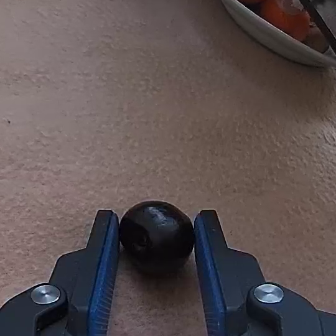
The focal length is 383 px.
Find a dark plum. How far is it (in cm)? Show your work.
Location: (157, 246)
Endpoints: (140, 202), (174, 270)
Span in the image = sqrt((174 - 140)**2 + (270 - 202)**2) = 76 px
Actual span ~ 2.5 cm
Depth = focal length * actual span / span in the image = 383 * 2.5 / 76 = 12.6 cm
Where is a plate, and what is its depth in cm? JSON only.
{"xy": [245, 18], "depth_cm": 23.4}
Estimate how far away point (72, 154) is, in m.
0.15
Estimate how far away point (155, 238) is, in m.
0.12
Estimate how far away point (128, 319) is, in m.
0.11
